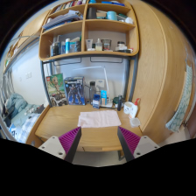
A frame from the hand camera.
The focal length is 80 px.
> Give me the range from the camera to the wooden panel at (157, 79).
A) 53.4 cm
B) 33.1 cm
B) 33.1 cm
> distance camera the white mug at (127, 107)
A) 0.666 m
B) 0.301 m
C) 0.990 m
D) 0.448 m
A) 0.666 m
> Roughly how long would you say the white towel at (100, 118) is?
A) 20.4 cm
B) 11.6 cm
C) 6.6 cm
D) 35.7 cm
D) 35.7 cm
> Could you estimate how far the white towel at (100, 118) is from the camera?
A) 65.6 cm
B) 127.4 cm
A) 65.6 cm
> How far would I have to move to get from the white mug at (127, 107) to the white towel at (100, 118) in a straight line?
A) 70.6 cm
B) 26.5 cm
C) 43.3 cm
B) 26.5 cm
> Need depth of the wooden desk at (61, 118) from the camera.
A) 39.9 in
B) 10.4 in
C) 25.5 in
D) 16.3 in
C) 25.5 in
